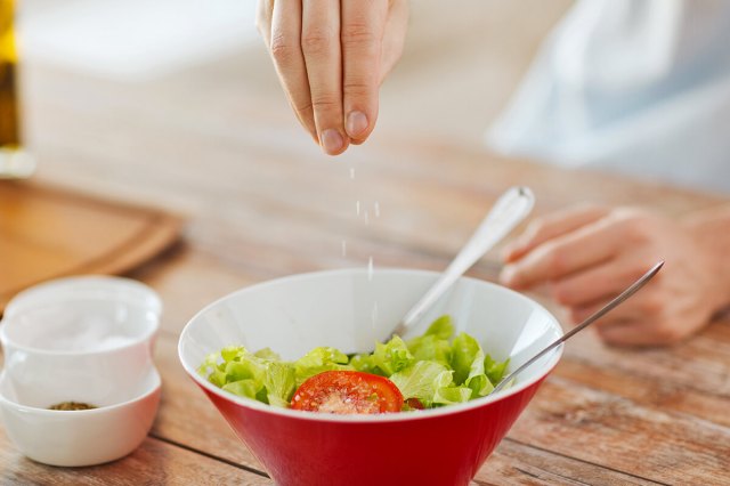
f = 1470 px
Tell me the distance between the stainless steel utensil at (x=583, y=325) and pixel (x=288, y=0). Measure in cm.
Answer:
Roughly 24.5 centimeters.
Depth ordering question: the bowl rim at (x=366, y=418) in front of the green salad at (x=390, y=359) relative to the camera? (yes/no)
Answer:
Yes.
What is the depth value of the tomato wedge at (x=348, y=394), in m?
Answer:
Roughly 0.771 meters.
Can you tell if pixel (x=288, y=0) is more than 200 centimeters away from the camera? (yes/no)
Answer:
No.
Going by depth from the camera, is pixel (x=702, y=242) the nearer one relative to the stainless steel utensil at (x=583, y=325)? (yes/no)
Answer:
No.
